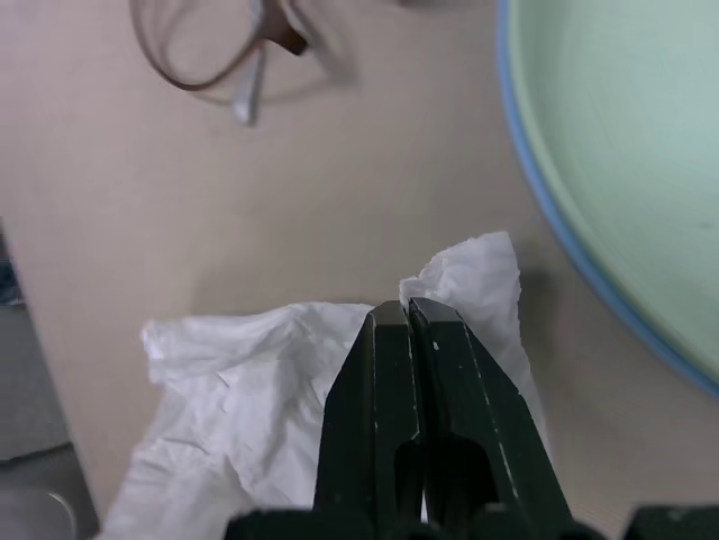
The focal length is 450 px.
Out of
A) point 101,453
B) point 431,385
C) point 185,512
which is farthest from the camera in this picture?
point 101,453

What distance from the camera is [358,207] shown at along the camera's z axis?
12.2 centimetres

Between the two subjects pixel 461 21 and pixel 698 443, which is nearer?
pixel 698 443

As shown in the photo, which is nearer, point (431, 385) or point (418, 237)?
point (431, 385)

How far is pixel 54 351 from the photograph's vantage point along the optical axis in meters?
0.123

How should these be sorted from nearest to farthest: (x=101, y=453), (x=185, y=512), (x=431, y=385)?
1. (x=431, y=385)
2. (x=185, y=512)
3. (x=101, y=453)

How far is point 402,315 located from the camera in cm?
9.0

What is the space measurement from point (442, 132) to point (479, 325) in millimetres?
57

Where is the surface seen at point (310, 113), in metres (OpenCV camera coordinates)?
(-0.012, -0.046, 0.129)

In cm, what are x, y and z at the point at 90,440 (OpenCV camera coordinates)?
(-7.2, 4.6, 12.1)

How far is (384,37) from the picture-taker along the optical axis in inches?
5.13

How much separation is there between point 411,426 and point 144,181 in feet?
0.357

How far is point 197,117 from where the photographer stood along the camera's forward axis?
13.2cm

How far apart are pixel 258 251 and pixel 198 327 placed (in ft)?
0.085

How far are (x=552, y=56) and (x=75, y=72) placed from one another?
0.465 ft

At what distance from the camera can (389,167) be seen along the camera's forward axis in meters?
0.123

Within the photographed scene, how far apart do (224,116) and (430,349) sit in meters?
0.097

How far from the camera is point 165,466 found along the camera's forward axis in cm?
10.7

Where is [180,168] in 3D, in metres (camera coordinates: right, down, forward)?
(-0.051, -0.031, 0.130)

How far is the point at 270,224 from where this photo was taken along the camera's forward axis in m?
0.124

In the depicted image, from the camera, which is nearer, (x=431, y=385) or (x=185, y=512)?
(x=431, y=385)

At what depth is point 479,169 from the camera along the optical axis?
11.9 centimetres

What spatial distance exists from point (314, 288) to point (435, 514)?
66 millimetres
